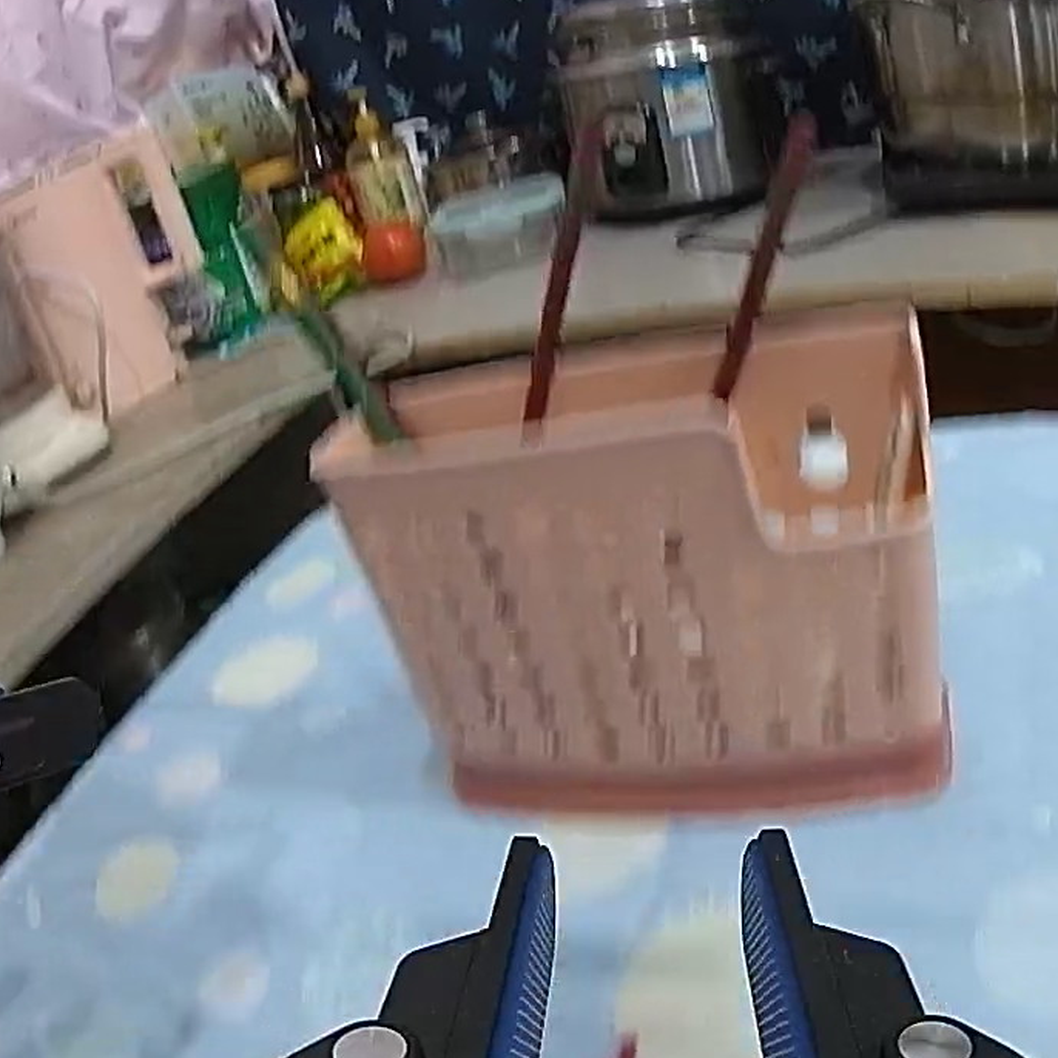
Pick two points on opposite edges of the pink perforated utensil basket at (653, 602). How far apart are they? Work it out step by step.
Real span ~ 15.6 cm
Edges: (610, 345), (658, 810)
Span in pixels = sqrt((658 - 610)**2 + (810 - 345)**2) = 467 px
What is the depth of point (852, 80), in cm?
107.8
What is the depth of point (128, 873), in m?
0.359
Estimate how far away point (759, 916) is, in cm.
10.6
